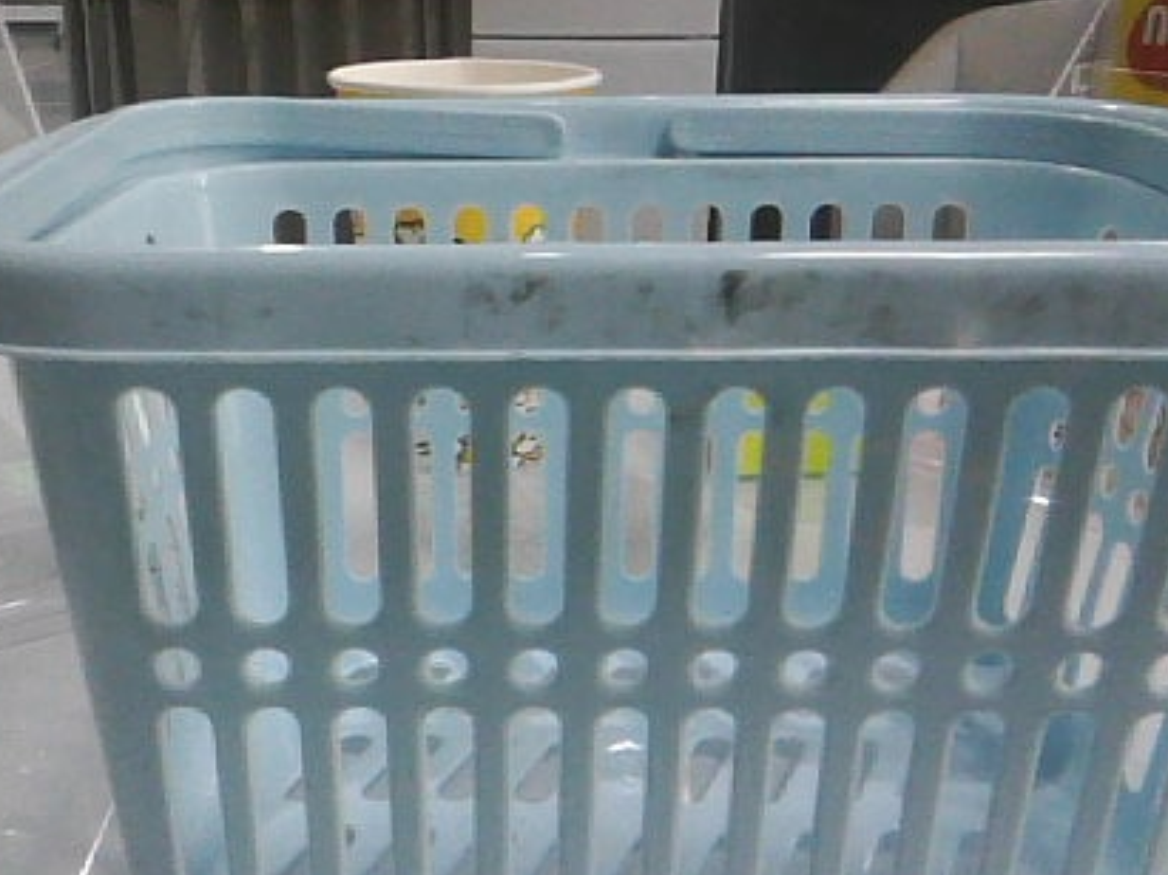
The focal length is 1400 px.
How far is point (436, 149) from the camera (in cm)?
44.6
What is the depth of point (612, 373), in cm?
26.6
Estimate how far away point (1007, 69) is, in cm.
163.2
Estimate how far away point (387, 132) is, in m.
0.44
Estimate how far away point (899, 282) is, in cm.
23.9
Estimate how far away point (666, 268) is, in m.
0.24
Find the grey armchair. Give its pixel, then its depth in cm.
(1027, 41), 163.6 cm
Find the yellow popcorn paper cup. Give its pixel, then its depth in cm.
(458, 78), 68.0 cm
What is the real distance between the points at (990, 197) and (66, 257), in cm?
31.0
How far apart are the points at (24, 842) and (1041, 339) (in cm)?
29.7
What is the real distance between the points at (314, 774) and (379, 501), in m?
0.07
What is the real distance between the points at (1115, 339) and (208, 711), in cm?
19.3
